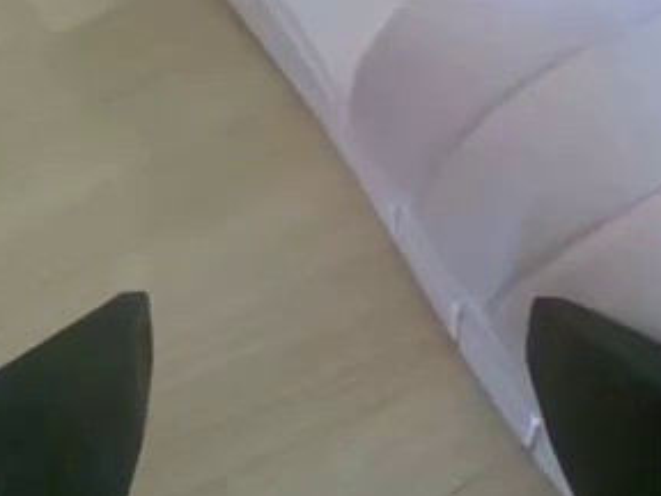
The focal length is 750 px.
Please tell me the depth of the spot at (58,403) as seen from the camera. [cm] Number only. 7.9
How do the spot at (306,384) and the spot at (432,79) compare, which is closer to the camera? spot at (432,79)
Tell me how far into the scene the spot at (586,260) sits, measured from the camera. [cm] Number only. 11.1
Checking: how far is the spot at (574,210) from my camera right now? [cm] Number only. 11.2
How far back from the lens is the spot at (340,361)? [cm] Number only. 16.0
